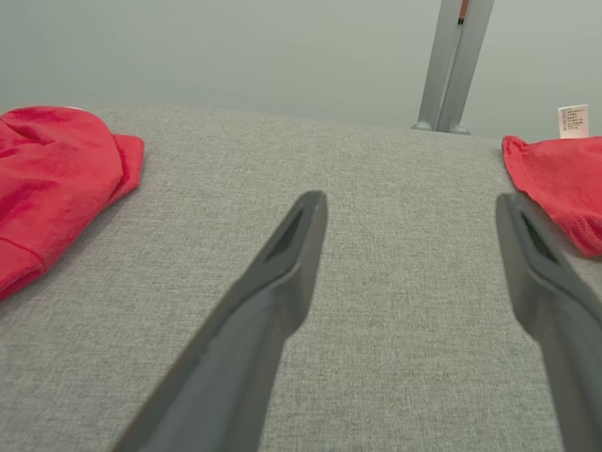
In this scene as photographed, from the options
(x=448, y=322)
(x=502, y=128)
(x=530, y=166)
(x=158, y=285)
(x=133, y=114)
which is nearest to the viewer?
(x=448, y=322)

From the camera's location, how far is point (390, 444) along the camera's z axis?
173 millimetres

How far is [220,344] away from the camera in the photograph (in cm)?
7.2

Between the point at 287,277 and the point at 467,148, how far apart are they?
335 millimetres

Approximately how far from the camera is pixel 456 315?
0.216m

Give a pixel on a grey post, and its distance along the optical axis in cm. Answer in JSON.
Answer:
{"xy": [475, 28], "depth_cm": 59.3}

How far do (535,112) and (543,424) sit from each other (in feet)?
2.110

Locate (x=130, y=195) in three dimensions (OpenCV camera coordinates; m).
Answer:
(-0.104, -0.020, 0.293)

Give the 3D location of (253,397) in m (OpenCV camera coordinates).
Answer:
(-0.007, 0.027, 0.072)

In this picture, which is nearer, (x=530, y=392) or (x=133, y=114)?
(x=530, y=392)

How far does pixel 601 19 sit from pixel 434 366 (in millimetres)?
663

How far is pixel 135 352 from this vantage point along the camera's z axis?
0.683 feet

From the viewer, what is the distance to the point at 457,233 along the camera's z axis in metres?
0.264

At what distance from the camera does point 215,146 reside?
350 mm

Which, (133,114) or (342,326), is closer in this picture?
(342,326)

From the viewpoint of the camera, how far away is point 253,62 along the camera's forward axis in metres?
0.668

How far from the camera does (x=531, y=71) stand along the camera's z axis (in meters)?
0.621

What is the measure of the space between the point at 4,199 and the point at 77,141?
0.205 ft
